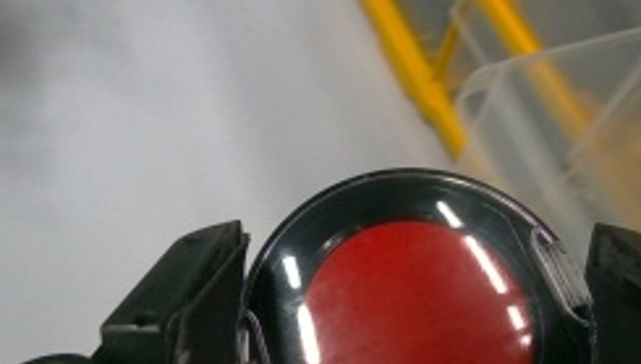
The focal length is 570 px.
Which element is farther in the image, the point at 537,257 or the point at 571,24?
the point at 571,24

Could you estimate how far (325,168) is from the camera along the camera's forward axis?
0.38 metres

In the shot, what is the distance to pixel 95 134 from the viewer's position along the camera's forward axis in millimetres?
381

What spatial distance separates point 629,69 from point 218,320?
0.601 ft

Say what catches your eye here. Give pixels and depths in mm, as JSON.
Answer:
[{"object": "round case", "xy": [414, 354], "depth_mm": 75}]

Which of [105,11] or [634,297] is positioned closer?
[634,297]

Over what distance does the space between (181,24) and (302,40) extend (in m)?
0.09

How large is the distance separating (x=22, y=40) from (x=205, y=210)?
18.6 cm

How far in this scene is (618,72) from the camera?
7.91 inches

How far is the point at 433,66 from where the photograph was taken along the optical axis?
39.8cm

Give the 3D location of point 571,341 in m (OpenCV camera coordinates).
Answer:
(0.034, 0.022, 0.074)

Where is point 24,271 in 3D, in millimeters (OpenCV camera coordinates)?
(-167, 51, 330)

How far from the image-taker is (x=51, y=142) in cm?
37.5

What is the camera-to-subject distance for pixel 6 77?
0.40 m

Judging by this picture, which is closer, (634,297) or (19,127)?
(634,297)

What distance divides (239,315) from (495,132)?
12.3 cm

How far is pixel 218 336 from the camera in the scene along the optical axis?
0.262ft

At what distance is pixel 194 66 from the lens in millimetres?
416
